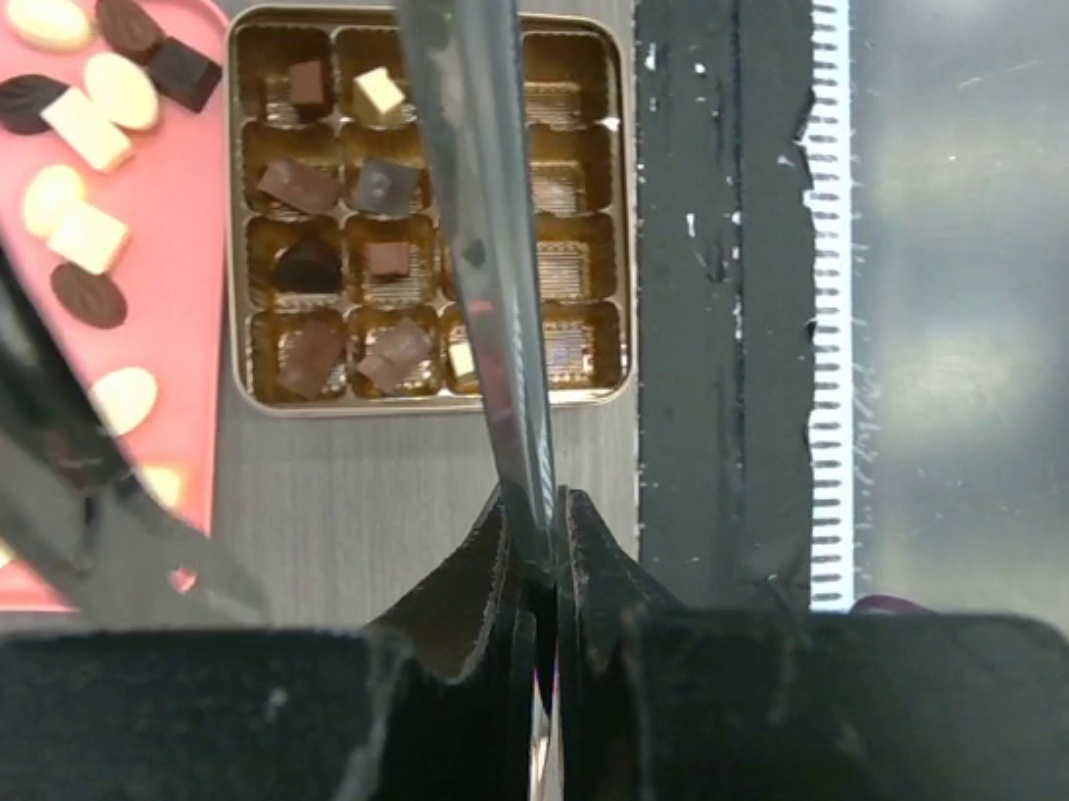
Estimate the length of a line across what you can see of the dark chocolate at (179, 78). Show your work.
Physical span ≈ 2.6 cm
Edge pixels: (169, 96), (196, 50)
Span in pixels = √((196 - 169)² + (96 - 50)²) = 53 px
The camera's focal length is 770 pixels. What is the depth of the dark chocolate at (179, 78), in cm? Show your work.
Distance from the camera = focal length · physical span / span in pixels = 770 · 2.6 / 53 = 37.8 cm
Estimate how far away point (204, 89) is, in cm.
37.6
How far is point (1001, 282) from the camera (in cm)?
46.2
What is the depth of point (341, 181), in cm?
37.7
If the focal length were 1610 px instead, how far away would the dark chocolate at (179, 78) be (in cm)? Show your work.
Distance from the camera = focal length · physical span / span in pixels = 1610 · 2.6 / 53 = 79.0 cm
